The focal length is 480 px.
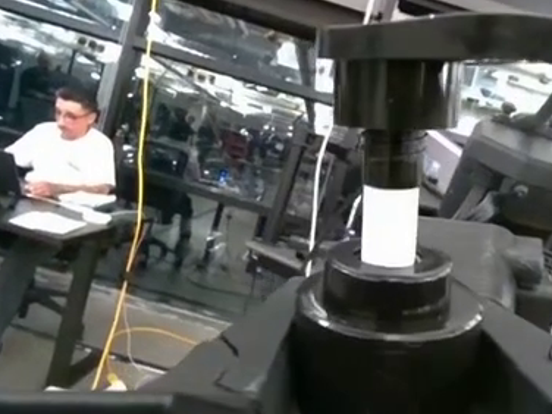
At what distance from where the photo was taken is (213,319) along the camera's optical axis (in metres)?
3.332

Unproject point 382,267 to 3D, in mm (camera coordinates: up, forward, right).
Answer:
(-10, 78, 18)

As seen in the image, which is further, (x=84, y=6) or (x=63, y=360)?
(x=84, y=6)

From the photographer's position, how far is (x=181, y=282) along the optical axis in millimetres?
3508

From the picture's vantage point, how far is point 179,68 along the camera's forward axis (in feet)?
11.168

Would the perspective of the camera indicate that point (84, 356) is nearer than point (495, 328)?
No

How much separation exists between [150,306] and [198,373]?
11.268 ft

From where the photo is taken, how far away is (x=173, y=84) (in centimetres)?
341.6

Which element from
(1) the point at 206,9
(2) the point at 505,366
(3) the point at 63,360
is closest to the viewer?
(2) the point at 505,366

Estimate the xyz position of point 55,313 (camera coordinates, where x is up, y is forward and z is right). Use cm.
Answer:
(-61.4, 284.3, -126.6)

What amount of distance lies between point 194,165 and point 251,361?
344.4 cm

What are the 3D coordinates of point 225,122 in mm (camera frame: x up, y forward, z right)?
(598, 3421, -351)

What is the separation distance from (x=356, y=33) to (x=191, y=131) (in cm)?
345.7

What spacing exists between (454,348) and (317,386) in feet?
0.076

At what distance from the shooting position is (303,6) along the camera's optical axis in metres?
3.046

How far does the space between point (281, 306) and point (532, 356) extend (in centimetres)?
4.2

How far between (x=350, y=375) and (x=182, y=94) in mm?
3507

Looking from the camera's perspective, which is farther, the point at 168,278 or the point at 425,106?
the point at 168,278

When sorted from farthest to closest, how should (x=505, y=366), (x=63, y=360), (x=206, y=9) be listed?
(x=206, y=9) → (x=63, y=360) → (x=505, y=366)

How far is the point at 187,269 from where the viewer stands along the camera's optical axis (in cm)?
350.0

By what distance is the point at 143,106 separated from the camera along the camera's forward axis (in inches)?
131.34

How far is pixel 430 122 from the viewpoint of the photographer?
73 mm

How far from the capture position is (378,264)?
79mm
